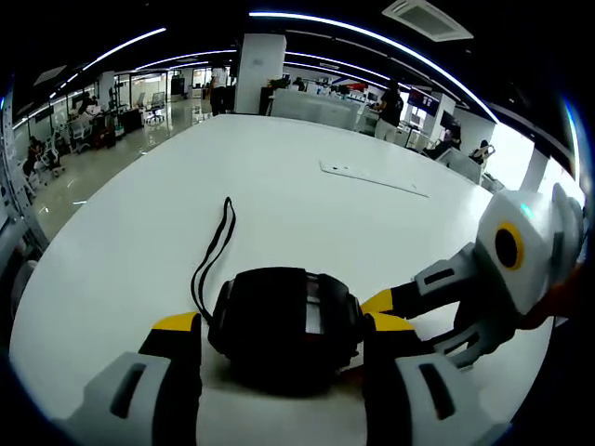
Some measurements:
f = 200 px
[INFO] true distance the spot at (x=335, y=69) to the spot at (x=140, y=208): 6657 millimeters
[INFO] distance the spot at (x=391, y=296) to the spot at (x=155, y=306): 204 millimeters
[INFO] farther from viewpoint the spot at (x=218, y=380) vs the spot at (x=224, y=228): The spot at (x=224, y=228)
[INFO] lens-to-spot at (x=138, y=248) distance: 176 millimeters
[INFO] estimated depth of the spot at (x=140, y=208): 227 millimeters
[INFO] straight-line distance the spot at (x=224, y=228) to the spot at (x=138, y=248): 111 millimeters
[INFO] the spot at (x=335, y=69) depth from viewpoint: 4537 millimeters
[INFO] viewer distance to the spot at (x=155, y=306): 135 millimeters
